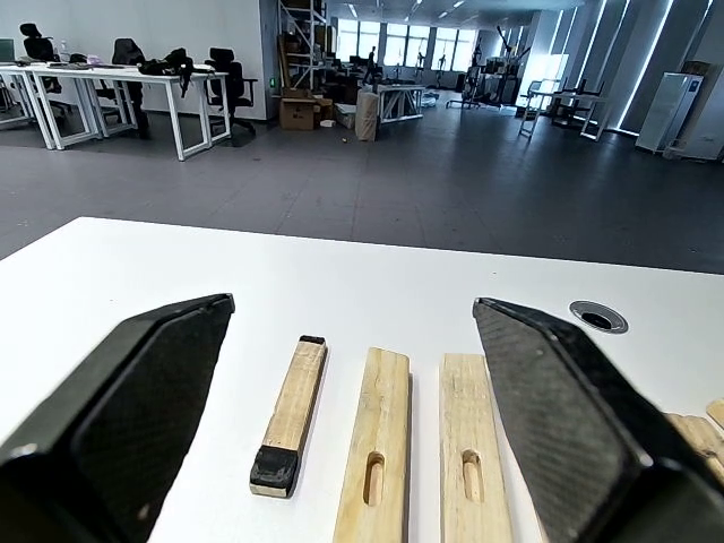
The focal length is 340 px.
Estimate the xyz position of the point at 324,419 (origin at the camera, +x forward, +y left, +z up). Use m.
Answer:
(0.251, 0.028, -0.095)

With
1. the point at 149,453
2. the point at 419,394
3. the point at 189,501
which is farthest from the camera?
the point at 419,394

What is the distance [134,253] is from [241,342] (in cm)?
21.8

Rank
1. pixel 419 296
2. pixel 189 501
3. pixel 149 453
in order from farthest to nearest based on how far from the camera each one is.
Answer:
1. pixel 419 296
2. pixel 189 501
3. pixel 149 453

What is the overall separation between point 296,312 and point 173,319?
0.925 feet

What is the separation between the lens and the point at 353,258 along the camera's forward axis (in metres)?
0.454

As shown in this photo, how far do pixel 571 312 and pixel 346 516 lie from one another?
0.338m

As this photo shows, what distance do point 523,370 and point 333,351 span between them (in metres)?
0.248

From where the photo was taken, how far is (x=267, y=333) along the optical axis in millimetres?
323

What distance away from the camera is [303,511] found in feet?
0.655

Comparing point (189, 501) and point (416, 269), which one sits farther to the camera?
point (416, 269)

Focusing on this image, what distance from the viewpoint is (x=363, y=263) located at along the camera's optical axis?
0.452 m

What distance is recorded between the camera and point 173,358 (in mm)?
69

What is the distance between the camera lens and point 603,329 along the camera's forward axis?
1.210ft

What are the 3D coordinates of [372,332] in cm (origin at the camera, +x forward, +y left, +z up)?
(33.5, -1.0, -4.2)

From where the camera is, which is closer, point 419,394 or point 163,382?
point 163,382

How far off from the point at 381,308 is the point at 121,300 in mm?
263

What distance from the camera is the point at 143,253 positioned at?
417mm

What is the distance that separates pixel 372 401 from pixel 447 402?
0.179ft

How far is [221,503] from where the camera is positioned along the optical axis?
0.199 metres

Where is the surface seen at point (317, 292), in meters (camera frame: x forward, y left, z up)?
(0.382, 0.051, -0.003)

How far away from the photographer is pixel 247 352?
29.9 centimetres
